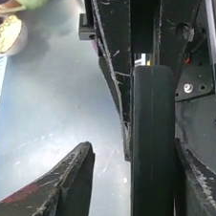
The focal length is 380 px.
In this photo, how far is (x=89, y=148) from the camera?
13.6cm

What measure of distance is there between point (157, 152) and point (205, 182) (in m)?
0.021

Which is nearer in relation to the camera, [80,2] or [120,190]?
[120,190]

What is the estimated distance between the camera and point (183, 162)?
0.118m

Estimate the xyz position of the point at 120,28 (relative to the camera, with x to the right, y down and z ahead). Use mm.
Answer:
(7, -43, 200)

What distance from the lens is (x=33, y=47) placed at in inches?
31.82

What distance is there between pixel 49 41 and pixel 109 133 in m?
0.289

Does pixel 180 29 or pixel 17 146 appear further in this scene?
pixel 17 146

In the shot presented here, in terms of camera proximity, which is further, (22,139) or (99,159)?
(22,139)

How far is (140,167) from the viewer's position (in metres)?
0.115

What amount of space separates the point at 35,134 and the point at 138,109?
0.591 m

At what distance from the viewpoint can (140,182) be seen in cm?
11.4

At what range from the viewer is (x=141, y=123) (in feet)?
0.384

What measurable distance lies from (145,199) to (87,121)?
1.697 feet

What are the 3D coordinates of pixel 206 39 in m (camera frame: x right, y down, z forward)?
(0.148, -0.102, 0.547)

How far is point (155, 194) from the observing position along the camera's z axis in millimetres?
114

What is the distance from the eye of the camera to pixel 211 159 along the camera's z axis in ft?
1.553
